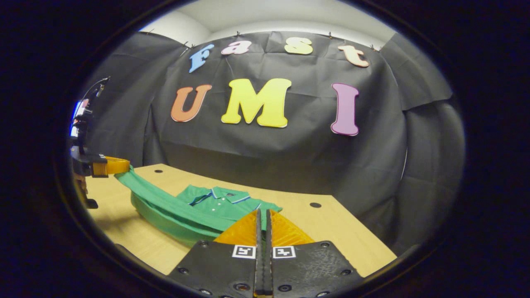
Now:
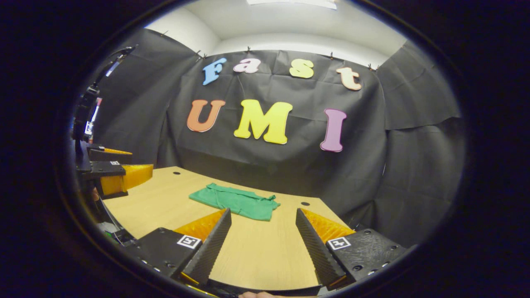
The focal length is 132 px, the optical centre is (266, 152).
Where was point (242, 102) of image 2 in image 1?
[231, 83]
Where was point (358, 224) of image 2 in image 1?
[378, 225]
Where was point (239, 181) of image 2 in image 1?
[231, 178]
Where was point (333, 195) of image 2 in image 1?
[349, 191]
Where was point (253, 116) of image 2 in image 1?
[244, 97]
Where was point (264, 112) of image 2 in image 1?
[256, 91]
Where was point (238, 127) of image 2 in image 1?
[226, 111]
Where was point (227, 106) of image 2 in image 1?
[214, 90]
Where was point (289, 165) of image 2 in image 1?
[292, 155]
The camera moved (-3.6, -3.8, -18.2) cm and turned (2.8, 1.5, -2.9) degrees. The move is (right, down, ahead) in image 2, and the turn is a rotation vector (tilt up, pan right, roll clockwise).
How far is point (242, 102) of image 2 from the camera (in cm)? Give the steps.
Same point in image 1: (231, 83)
Lens distortion: too large to triangulate
Depth by eye ≈ 85.6 cm
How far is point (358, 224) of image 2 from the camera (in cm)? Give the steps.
Same point in image 1: (378, 225)
Lens distortion: too large to triangulate
Depth by eye ≈ 65.6 cm
